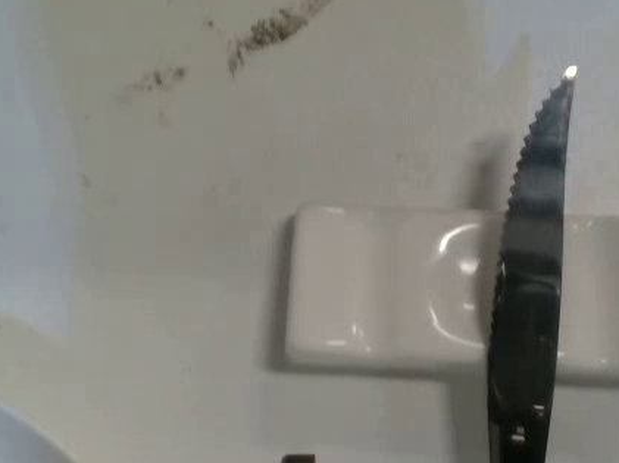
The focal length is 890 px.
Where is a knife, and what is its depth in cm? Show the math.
Pixel: (525, 306)
Opposite edges: (489, 340), (555, 344)
Size in pixels = √((555 − 489)² + (344 − 340)²) = 66 px
Real size ≈ 1.8 cm
Distance = focal length × real size ÷ size in pixels = 890 × 1.8 ÷ 66 = 24.3 cm
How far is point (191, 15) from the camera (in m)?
0.255
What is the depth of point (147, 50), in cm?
25.4
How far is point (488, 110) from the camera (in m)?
0.255
